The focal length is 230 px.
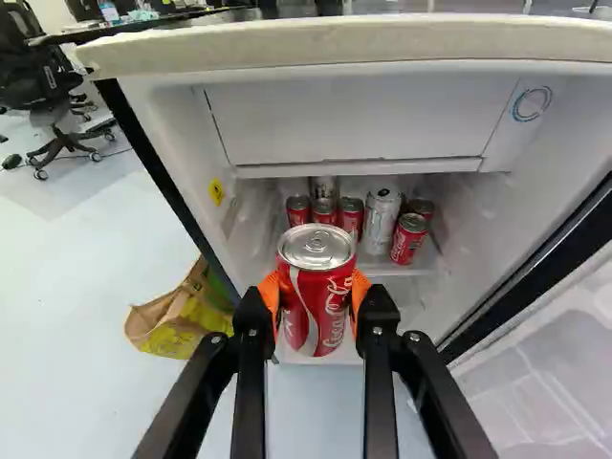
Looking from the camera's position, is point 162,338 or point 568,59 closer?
point 568,59

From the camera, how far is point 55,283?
1.00 metres

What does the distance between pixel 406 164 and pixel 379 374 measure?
0.27 m

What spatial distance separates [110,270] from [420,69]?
1.36 meters

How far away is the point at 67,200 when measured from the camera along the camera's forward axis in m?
1.45

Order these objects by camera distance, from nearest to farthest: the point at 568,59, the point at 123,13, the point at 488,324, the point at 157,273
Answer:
the point at 568,59 → the point at 488,324 → the point at 157,273 → the point at 123,13

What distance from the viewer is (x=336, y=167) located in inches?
12.25

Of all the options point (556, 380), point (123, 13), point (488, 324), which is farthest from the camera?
point (123, 13)

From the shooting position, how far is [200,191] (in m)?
0.25

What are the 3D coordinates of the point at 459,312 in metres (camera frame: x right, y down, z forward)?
(0.281, 0.144, 0.447)

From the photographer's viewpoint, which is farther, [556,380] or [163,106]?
[556,380]

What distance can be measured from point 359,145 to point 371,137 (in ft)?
0.06

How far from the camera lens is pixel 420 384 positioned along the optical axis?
10.9cm

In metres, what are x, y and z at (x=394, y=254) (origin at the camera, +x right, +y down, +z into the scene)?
(0.165, 0.034, 0.482)

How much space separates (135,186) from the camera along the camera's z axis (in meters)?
1.50

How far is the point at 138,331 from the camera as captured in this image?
57.6 centimetres

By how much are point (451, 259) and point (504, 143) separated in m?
0.25

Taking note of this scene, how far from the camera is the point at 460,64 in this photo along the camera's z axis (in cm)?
15.1

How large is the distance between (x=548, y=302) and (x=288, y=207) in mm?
413

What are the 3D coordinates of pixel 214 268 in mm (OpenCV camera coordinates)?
(-150, 44, 339)

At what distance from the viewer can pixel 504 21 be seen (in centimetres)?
13.5

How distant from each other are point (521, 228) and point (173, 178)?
1.376ft

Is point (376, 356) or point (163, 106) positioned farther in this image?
point (163, 106)
